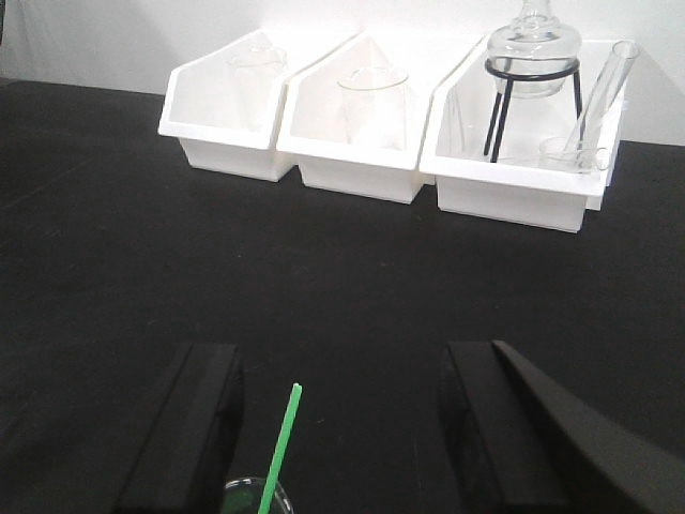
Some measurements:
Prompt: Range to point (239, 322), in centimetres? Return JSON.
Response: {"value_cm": 42.2}

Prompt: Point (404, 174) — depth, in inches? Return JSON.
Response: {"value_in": 20.3}

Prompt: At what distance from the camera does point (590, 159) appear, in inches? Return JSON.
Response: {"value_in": 17.5}

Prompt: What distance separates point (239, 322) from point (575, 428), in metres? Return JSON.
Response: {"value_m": 0.362}

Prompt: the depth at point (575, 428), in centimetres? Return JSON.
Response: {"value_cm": 8.2}

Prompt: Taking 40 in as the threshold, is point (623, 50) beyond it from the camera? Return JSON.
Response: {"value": false}

